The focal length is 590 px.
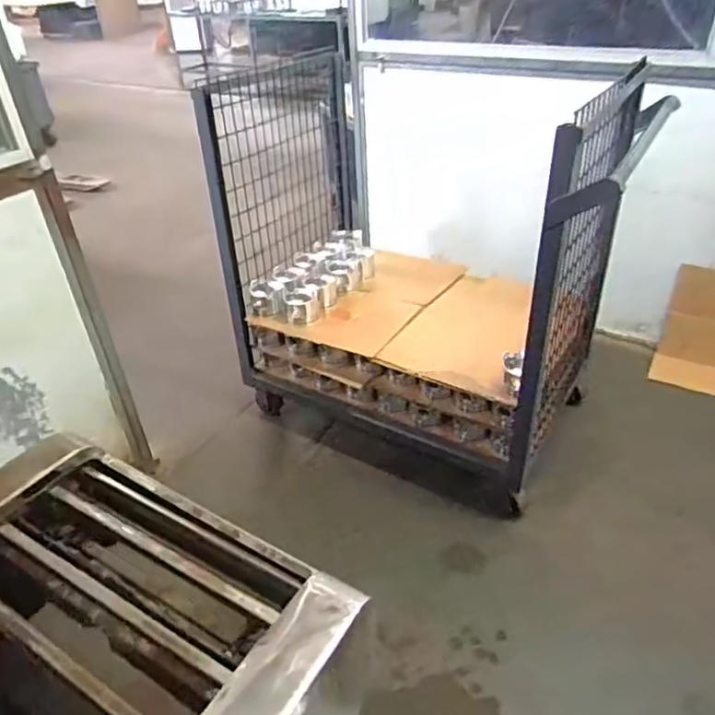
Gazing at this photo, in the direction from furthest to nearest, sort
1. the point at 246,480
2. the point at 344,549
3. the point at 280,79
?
1. the point at 246,480
2. the point at 344,549
3. the point at 280,79

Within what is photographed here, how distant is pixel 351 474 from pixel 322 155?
3.718 feet

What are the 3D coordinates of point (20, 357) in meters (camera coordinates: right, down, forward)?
(-0.833, -0.001, 1.470)

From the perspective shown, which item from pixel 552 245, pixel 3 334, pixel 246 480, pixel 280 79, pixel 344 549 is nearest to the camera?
pixel 552 245

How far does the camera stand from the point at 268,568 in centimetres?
88.5

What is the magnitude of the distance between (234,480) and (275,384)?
460mm

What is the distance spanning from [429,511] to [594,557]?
53.9 centimetres

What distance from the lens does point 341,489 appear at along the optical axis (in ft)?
6.75

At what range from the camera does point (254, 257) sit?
6.374 ft

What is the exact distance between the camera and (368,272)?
2177 millimetres

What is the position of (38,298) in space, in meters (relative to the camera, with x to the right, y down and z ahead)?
(-0.787, -0.147, 1.464)

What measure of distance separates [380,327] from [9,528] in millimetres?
1172

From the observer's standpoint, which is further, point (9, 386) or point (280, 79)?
point (280, 79)

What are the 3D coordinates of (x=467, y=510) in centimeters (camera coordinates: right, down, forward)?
(33.5, 46.7, 180.8)

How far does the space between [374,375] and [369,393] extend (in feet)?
0.24

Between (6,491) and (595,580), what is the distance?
1605mm

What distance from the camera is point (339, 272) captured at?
2.04 m

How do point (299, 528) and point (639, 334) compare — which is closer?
point (299, 528)

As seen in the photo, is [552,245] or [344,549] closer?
[552,245]

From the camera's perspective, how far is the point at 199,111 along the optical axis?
1621mm

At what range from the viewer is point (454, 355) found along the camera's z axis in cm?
165.0

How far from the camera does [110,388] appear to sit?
170.4 centimetres

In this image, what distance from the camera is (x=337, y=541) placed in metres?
2.06
